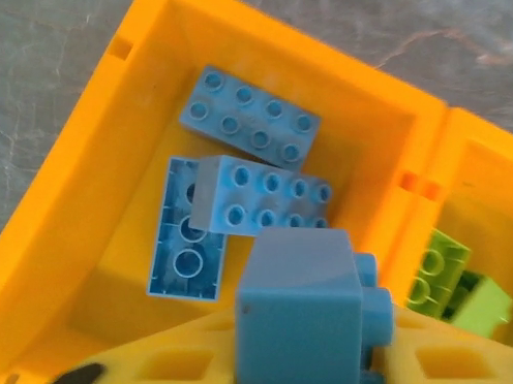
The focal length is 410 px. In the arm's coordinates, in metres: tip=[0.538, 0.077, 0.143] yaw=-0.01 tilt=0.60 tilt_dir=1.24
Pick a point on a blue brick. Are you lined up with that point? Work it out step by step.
Blue brick: pixel (296, 305)
Where the gripper would land if it went straight down: (311, 322)
Gap right in the picture ~ -0.009 m
Gap up in the picture ~ 0.012 m
Picture right, in the arm's axes = (cos(yaw), sin(yaw)) = (cos(-0.01), sin(-0.01)) = (1.000, -0.010)
Picture up, in the arm's axes = (-sin(yaw), cos(yaw)) = (0.010, 1.000)
Move = gap right * picture right + gap up * picture up = -0.009 * (1.000, -0.010) + 0.012 * (0.010, 1.000) = (-0.009, 0.012) m
New position = tip + move = (0.538, 0.077) + (-0.009, 0.012) = (0.529, 0.089) m
Length of the move = sqrt((-0.009)**2 + 0.012**2) = 0.015 m
Lined up (within 0.02 m)? 0.015 < 0.02, so yes
